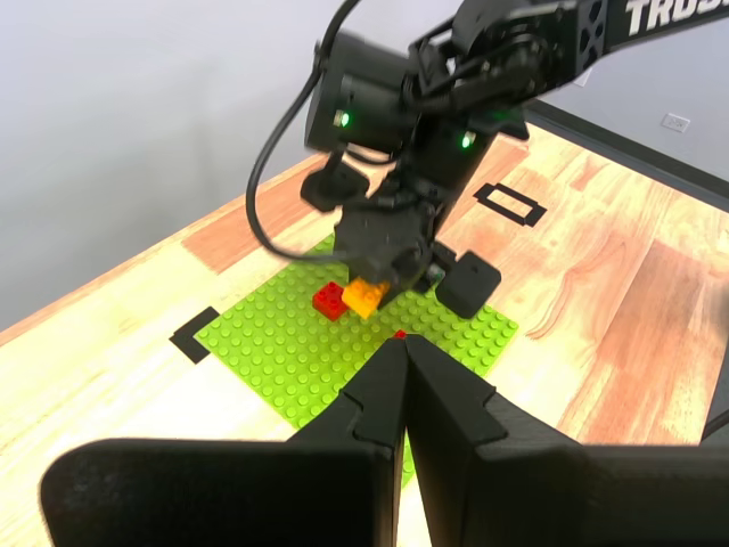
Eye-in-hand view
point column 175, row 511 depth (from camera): 3.6 cm.
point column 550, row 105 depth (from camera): 261.0 cm.
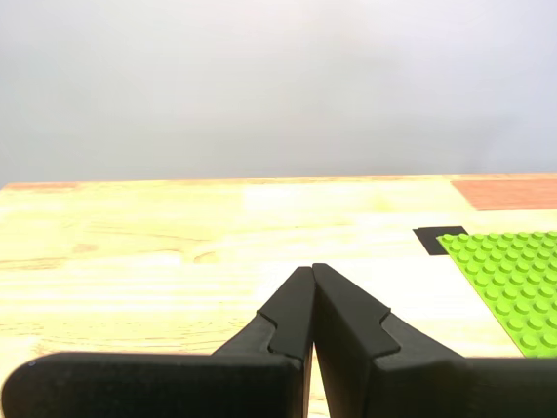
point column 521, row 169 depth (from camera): 112.7 cm.
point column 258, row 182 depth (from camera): 48.5 cm.
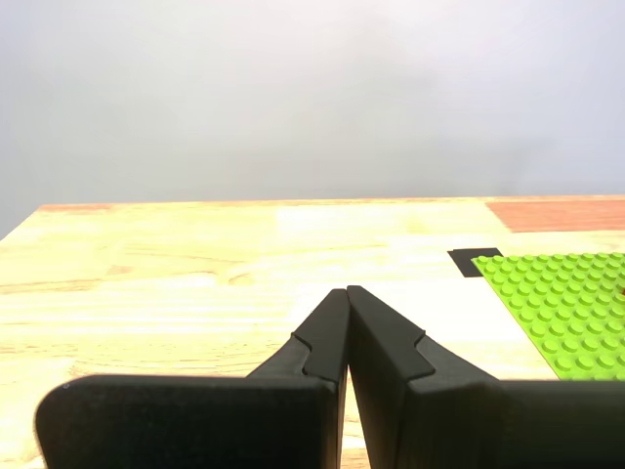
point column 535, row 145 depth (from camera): 104.1 cm.
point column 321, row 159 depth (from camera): 101.7 cm.
